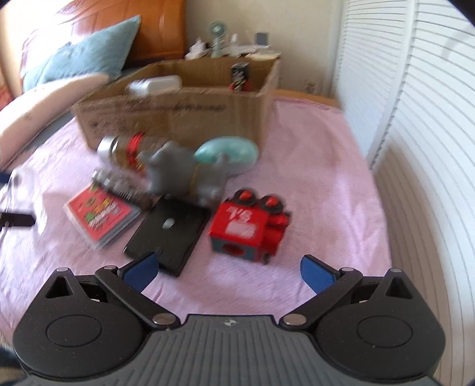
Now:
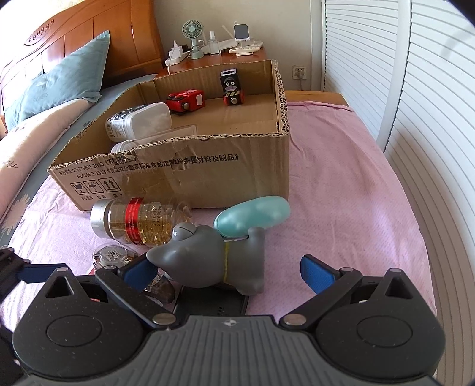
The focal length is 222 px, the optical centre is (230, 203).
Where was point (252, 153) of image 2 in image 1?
[234, 106]
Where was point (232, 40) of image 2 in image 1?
[251, 46]
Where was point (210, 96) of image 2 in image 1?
[219, 82]
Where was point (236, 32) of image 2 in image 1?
[257, 39]
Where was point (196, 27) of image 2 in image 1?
[221, 28]
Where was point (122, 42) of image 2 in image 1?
[150, 29]
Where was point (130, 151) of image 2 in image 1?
[145, 96]
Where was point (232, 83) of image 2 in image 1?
[240, 73]
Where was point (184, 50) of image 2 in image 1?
[206, 48]
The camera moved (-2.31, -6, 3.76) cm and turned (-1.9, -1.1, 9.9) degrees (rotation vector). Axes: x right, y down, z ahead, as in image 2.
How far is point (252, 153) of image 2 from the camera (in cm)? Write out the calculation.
Match in image 1: (234, 106)
Lens distortion: too large to triangulate
Depth ≈ 14.8 cm
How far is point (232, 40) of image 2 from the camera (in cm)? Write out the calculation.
Match in image 1: (251, 46)
Lens distortion: too large to triangulate
Depth ≈ 88.9 cm
